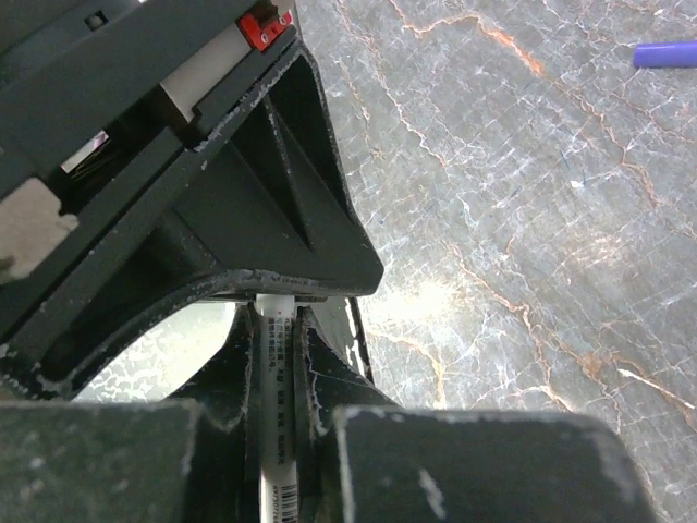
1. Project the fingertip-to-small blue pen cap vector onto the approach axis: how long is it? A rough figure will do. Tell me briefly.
Around 172 mm to go.
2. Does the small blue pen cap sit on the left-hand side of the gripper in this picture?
no
